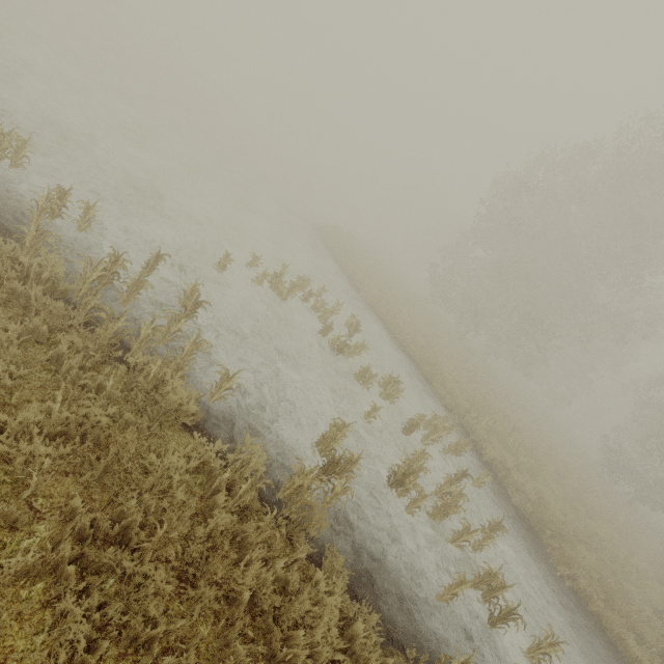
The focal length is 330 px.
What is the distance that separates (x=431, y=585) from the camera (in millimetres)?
5773

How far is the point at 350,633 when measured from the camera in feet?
12.8

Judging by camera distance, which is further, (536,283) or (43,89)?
(536,283)

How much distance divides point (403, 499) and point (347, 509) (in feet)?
6.76

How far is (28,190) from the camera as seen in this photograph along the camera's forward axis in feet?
20.3

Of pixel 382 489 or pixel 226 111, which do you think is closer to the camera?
pixel 382 489

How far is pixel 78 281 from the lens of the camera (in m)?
5.31

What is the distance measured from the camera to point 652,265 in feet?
68.3

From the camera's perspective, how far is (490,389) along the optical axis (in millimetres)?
19859

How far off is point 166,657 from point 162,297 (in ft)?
18.2

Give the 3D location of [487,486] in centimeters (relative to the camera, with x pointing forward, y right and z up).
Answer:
(1062, 496, -493)

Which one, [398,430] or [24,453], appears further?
[398,430]

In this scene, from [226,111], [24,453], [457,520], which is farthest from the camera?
[226,111]

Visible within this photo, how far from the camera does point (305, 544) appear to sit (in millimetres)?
4578

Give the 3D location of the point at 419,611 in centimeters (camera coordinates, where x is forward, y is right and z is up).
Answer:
(514, 136, -433)

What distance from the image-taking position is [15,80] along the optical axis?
372 inches

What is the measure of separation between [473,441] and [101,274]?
510 inches

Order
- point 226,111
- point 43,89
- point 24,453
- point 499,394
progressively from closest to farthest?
point 24,453 → point 43,89 → point 499,394 → point 226,111

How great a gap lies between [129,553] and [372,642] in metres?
2.85

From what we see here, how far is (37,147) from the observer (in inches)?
299

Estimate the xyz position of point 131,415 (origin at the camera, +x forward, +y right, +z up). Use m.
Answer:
(3.99, -2.41, -1.00)

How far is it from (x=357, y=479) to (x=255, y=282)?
6.13 meters
